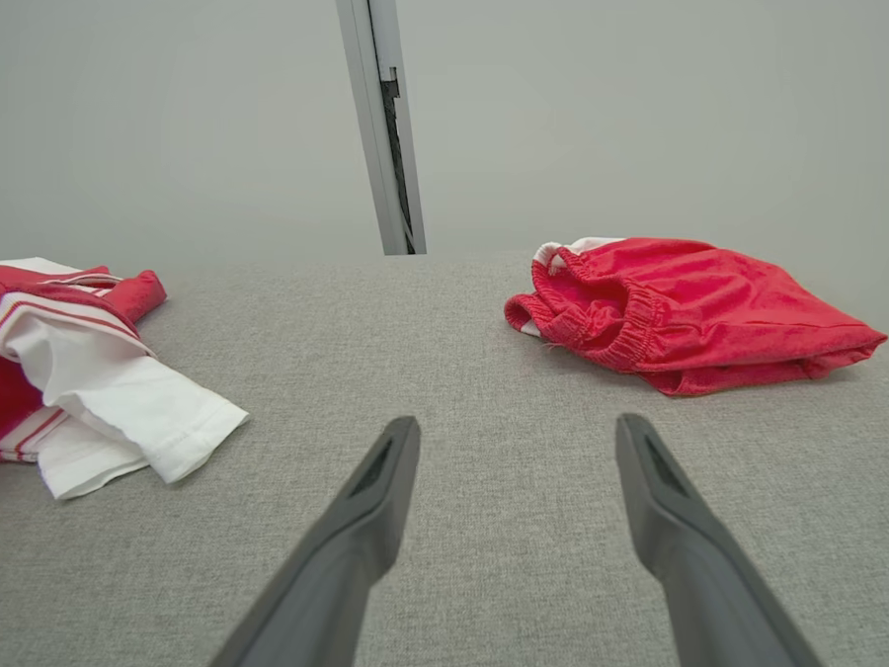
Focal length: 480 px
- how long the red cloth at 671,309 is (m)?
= 0.183
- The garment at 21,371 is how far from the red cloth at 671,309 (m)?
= 0.326
